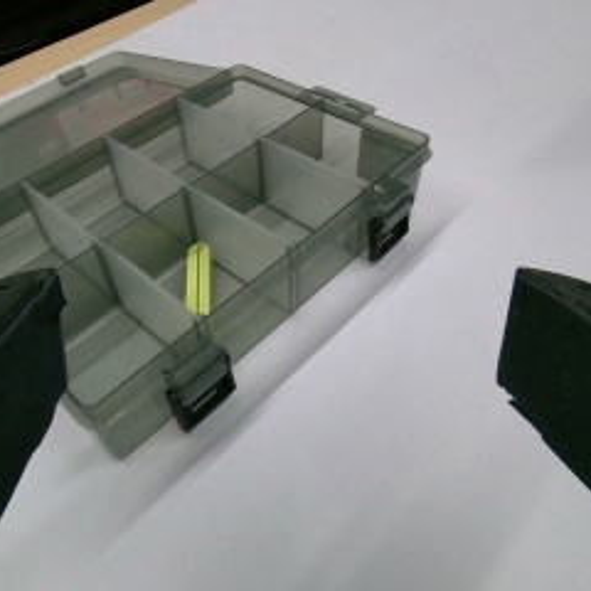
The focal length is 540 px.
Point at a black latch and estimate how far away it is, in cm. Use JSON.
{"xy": [200, 380], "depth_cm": 18.6}
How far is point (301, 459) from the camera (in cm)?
19.1
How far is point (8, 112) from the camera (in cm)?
36.4
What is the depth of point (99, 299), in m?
0.235
